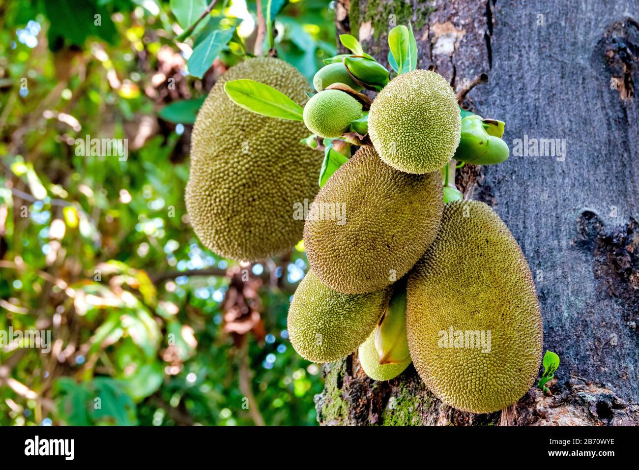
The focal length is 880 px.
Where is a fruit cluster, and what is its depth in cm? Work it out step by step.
Location: (385, 227)
Opposite edges: (234, 68), (525, 391)
Apparent span = √((525 - 234)² + (391 - 68)²) = 435 px
True span ≈ 57.0 cm
Distance = focal length × true span / apparent span = 880 × 57.0 / 435 = 115.3 cm
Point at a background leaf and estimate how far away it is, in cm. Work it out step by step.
Location: (208, 51)
Opposite edges: (189, 73), (230, 28)
Apparent span = √((230 - 189)² + (73 - 28)²) = 61 px
True span ≈ 10.5 cm
Distance = focal length × true span / apparent span = 880 × 10.5 / 61 = 151.5 cm
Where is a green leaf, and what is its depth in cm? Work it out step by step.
Location: (263, 100)
Opposite edges: (224, 85), (302, 115)
Apparent span = √((302 - 224)² + (115 - 85)²) = 84 px
True span ≈ 11.8 cm
Distance = focal length × true span / apparent span = 880 × 11.8 / 84 = 123.6 cm
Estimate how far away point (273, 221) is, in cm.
144.5
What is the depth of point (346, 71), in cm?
122.3
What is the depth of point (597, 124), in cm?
131.8
